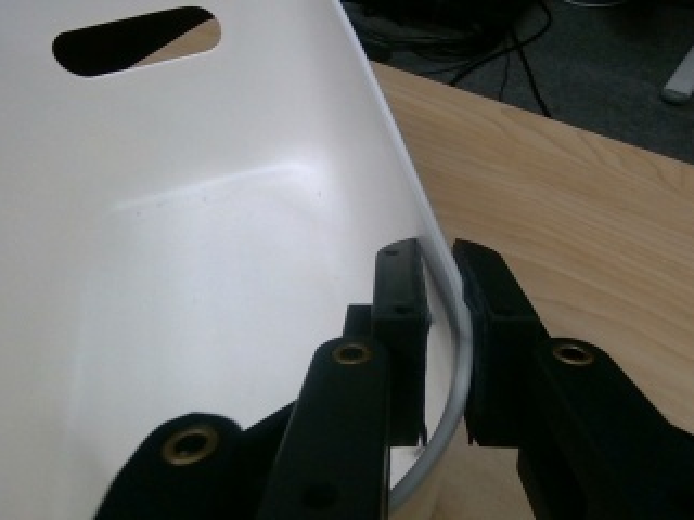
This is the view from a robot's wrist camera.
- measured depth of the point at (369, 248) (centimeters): 24
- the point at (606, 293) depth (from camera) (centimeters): 24
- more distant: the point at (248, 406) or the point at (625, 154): point at (625, 154)
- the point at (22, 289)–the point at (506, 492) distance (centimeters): 24
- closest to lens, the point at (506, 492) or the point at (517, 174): point at (506, 492)
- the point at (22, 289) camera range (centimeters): 24
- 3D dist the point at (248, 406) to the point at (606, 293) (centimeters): 19
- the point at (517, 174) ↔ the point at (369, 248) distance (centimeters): 12
